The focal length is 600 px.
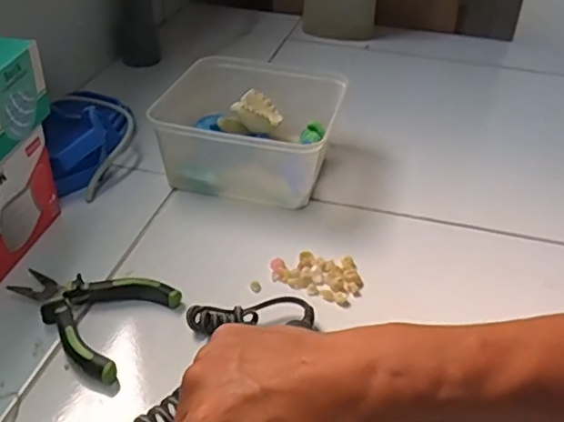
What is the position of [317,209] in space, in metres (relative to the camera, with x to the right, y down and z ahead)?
(0.032, -0.001, 0.546)

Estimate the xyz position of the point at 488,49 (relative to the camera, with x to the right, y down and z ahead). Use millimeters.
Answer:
(303, -237, 886)

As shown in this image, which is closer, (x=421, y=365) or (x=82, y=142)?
(x=421, y=365)

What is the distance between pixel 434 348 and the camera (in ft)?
1.025

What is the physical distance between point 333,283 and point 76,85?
45.4cm

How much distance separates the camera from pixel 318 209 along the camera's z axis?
0.546 metres

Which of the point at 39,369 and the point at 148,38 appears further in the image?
the point at 148,38

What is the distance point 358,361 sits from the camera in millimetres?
309

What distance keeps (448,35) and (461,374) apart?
70.6cm

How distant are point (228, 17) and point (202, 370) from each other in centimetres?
72.2

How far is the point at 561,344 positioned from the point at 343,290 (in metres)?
0.173

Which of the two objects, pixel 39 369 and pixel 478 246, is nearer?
pixel 39 369

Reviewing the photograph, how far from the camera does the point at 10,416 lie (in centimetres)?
35.9

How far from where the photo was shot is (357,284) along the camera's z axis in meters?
0.457

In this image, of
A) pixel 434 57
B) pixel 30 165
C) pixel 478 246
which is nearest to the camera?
pixel 30 165

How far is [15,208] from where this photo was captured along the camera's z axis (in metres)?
0.450

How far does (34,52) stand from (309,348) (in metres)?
0.303

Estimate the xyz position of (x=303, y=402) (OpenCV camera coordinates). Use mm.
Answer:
(10, 92, 289)

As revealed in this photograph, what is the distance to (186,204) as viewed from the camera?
53.9 centimetres

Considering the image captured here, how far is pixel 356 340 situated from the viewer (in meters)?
0.325

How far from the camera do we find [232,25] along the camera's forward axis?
35.24 inches

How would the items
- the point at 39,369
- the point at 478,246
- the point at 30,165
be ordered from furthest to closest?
1. the point at 478,246
2. the point at 30,165
3. the point at 39,369

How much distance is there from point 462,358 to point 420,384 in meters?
0.027
